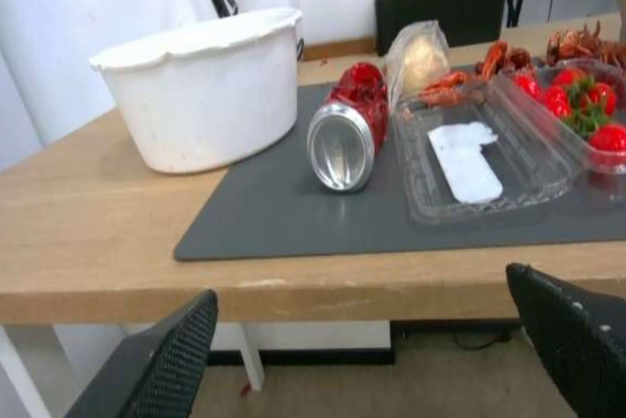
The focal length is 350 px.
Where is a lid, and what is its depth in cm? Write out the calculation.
Location: (338, 140)
Edges: (307, 146), (374, 146)
Size in pixels = 374 - 307 = 67 px
Physical size ≈ 5.4 cm
Depth = focal length * physical size / size in pixels = 350 * 5.4 / 67 = 28.2 cm
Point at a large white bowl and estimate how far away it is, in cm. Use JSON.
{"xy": [205, 91], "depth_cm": 33.1}
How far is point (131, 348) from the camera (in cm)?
8.8
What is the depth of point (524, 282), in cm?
10.9
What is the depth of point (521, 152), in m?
0.280
